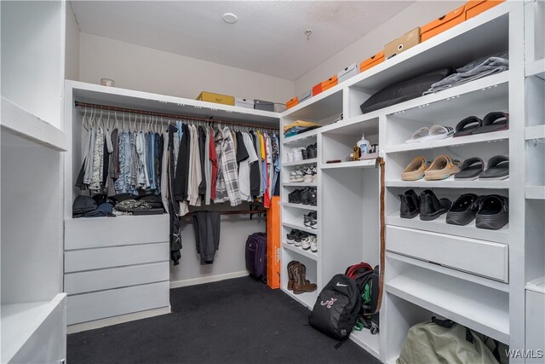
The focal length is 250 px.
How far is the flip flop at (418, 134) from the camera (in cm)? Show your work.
Opposite edges: (406, 143), (428, 127)
Real size ~ 17.0 cm
Size in the image = sqrt((428 - 406)**2 + (143 - 127)**2) = 27 px
Distance from the camera = focal length * real size / size in the image = 250 * 17.0 / 27 = 157.4 cm
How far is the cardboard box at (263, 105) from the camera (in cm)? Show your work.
Opposite edges: (253, 104), (274, 107)
Real size ~ 24.2 cm
Size in the image = sqrt((274 - 253)**2 + (107 - 104)**2) = 21 px
Distance from the camera = focal length * real size / size in the image = 250 * 24.2 / 21 = 288.1 cm
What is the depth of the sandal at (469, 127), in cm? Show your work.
Opposite edges: (453, 134), (482, 120)
Real size ~ 17.2 cm
Size in the image = sqrt((482 - 453)**2 + (134 - 120)**2) = 32 px
Distance from the camera = focal length * real size / size in the image = 250 * 17.2 / 32 = 134.4 cm
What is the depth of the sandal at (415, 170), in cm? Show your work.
Opposite edges: (423, 157), (408, 181)
Real size ~ 17.3 cm
Size in the image = sqrt((423 - 408)**2 + (181 - 157)**2) = 28 px
Distance from the camera = focal length * real size / size in the image = 250 * 17.3 / 28 = 154.5 cm
